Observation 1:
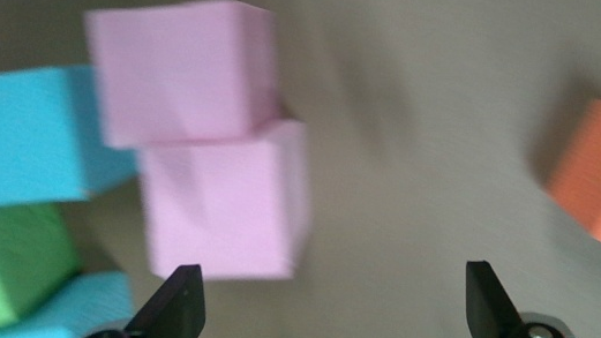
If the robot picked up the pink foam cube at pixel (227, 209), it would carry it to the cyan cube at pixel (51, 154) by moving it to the left in the frame.
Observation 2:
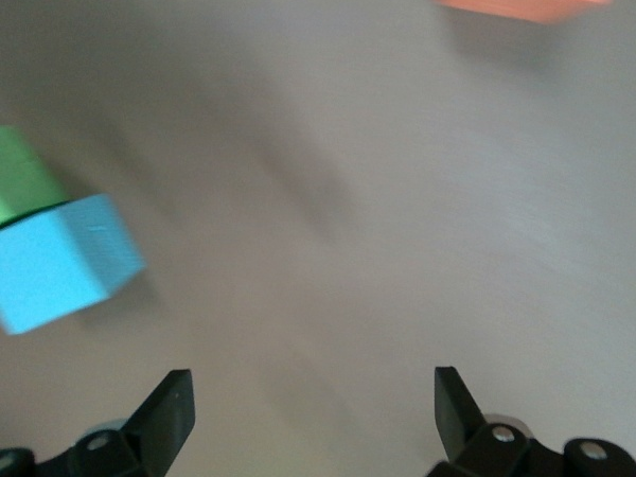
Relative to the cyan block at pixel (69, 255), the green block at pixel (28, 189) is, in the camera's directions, 0.04 m left, 0.04 m up and 0.03 m forward.
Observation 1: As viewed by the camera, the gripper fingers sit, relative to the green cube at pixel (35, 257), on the right.
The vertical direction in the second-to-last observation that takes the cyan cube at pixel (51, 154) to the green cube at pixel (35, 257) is down.
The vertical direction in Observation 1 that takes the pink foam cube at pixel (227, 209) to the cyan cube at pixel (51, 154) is up.
